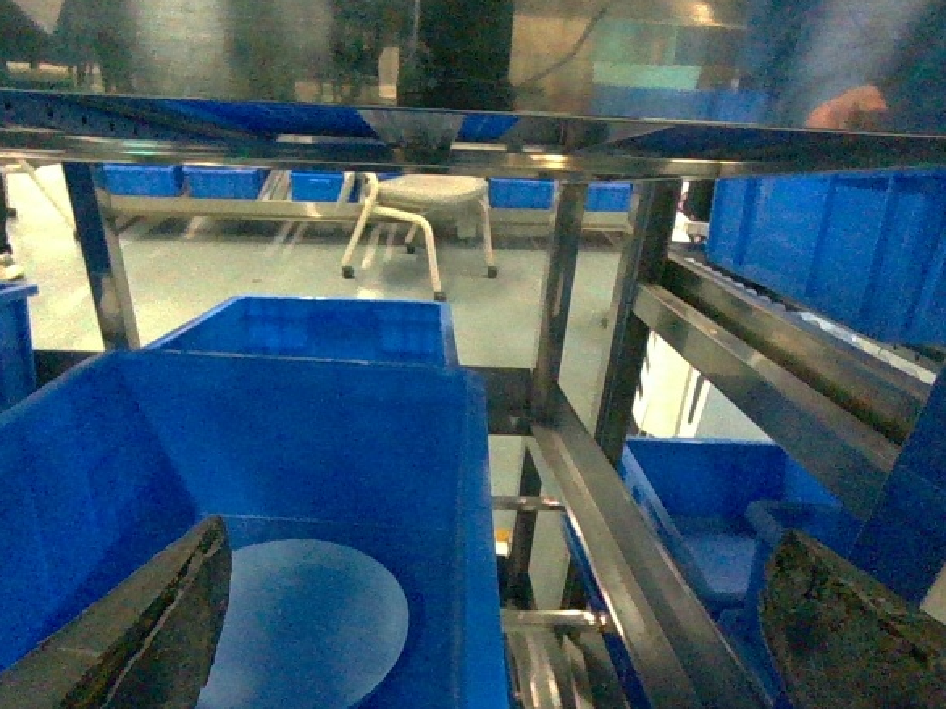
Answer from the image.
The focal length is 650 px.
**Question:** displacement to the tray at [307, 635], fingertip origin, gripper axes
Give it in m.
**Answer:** Left: 0.110 meters, down: 0.323 meters, forward: 0.248 meters.

